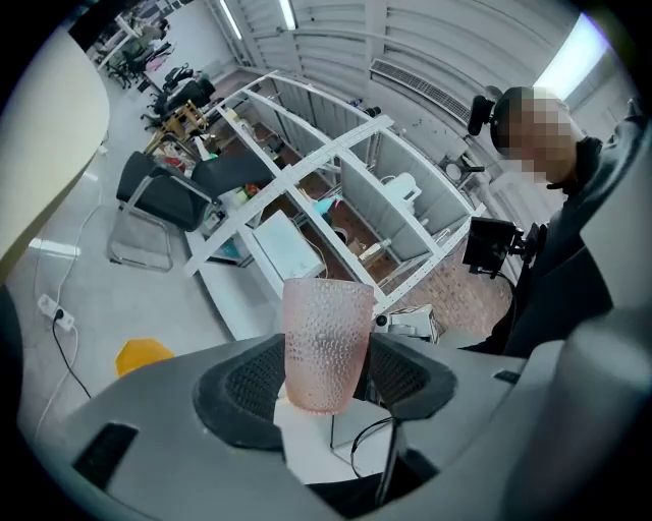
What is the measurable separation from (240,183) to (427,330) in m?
0.985

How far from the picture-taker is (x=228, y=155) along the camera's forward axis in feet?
2.903

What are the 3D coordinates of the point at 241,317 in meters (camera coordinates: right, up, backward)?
(-0.603, -0.428, -0.974)

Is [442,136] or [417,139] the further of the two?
[417,139]

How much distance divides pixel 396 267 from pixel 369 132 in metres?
1.201

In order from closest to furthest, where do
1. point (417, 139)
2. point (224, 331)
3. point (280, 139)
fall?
point (224, 331) < point (280, 139) < point (417, 139)

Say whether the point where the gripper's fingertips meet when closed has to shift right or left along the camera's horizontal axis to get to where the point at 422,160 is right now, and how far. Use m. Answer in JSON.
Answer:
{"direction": "right", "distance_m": 0.664}

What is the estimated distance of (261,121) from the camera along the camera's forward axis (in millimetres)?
1856

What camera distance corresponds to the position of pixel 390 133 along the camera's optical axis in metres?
0.942

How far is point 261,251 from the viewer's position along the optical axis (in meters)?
0.939

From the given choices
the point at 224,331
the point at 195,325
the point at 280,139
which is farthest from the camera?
the point at 280,139

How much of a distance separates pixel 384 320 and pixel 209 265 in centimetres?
127.0

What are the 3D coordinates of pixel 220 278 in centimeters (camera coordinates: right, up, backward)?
(-81.9, -15.7, -104.6)

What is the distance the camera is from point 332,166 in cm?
118.6

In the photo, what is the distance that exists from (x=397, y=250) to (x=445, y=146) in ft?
4.145

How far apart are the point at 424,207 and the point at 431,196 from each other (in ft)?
0.545

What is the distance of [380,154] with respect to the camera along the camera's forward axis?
121.8 centimetres

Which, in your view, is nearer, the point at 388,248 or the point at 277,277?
the point at 277,277

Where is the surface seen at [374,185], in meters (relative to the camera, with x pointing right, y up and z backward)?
(0.296, 0.453, -0.890)

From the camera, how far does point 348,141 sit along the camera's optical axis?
962 mm

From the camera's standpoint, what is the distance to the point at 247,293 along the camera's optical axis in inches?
48.43

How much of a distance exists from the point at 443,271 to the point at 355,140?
149.0 centimetres

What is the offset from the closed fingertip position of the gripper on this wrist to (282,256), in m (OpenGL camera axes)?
(-0.281, 0.060, -0.821)

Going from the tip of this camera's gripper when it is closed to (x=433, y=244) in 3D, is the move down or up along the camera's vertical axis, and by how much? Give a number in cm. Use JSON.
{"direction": "up", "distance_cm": 13.1}

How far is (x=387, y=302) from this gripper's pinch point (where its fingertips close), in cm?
76.7

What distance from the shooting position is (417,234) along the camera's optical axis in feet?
2.724

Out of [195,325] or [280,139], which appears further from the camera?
[280,139]
